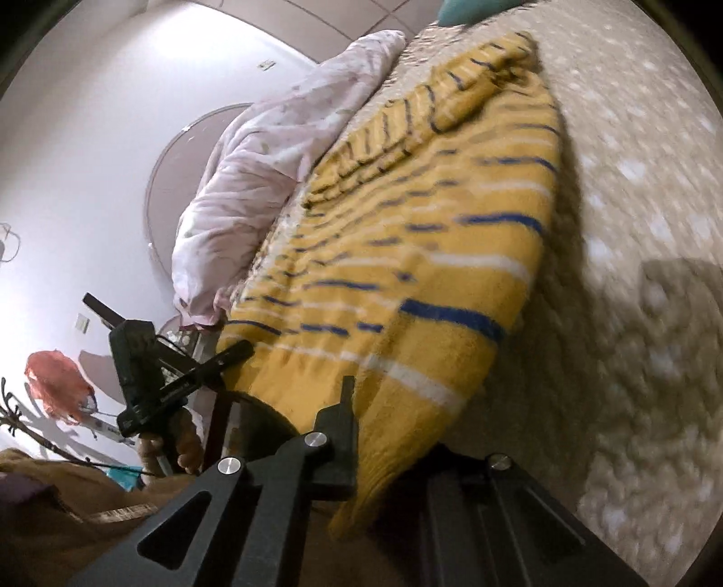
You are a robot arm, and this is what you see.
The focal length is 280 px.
Prompt: what depth is point (174, 281) at
(in inches)
Response: It's 31.4 inches away.

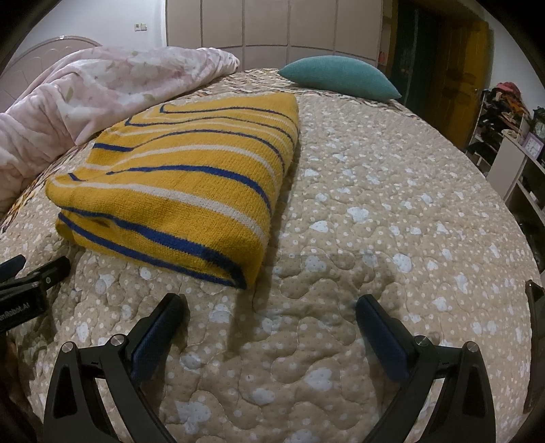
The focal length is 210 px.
Prompt: what depth is point (186, 317) at
(in inches)
Response: It's 3.9 inches away.

